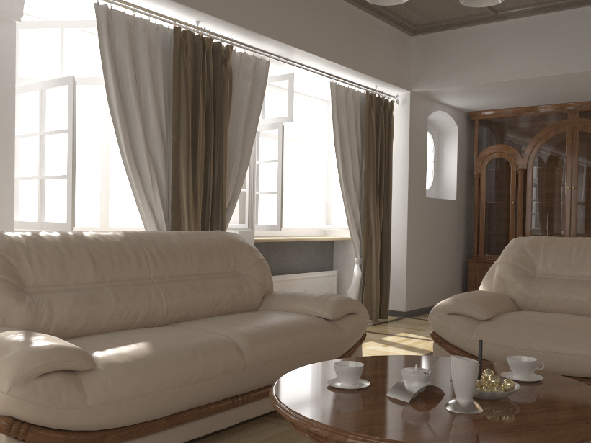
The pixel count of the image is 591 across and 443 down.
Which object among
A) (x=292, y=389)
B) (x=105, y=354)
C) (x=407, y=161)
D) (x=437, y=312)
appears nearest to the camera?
(x=292, y=389)

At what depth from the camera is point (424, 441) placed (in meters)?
1.65

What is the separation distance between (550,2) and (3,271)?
497cm

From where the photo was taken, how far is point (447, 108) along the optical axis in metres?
7.21

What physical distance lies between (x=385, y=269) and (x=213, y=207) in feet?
7.97

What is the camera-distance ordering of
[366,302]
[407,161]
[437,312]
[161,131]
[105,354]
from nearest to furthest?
[105,354] < [437,312] < [161,131] < [366,302] < [407,161]

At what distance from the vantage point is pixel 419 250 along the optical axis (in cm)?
670

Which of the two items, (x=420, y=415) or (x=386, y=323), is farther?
(x=386, y=323)

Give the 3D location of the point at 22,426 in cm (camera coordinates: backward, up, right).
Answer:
(-196, -63, -83)

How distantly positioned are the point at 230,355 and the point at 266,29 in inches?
111

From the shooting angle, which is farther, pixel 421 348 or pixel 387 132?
pixel 387 132

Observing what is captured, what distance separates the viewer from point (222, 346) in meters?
2.66

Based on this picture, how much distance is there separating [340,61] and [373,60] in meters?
0.56

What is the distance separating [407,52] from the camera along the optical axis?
642cm

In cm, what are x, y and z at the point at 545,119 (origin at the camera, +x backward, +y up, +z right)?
(-707, 114, 278)

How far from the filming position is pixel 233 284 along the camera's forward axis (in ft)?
11.3

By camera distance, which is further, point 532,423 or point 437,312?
point 437,312

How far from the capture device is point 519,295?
3777 mm

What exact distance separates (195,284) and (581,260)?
222 centimetres

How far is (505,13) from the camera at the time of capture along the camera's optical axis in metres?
5.78

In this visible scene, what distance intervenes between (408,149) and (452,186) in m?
1.26

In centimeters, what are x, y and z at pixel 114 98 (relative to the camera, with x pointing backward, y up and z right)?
(-384, 73, -107)

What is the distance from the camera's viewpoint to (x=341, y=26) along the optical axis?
17.9ft
